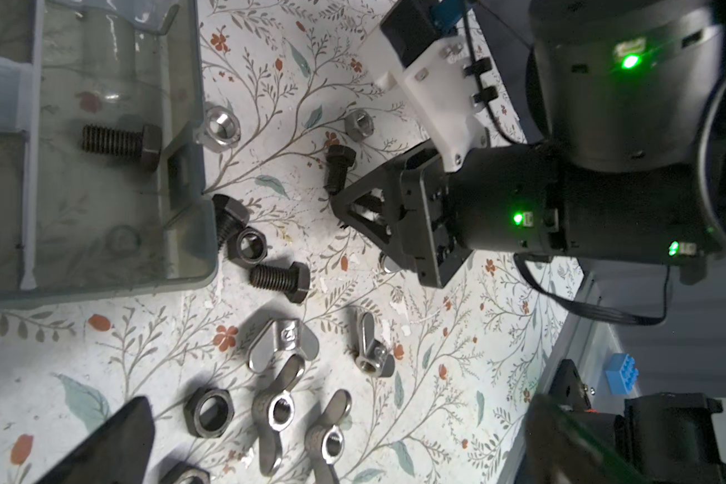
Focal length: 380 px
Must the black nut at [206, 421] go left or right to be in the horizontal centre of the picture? right
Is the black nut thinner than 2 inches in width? yes
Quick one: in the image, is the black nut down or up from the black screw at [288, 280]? down
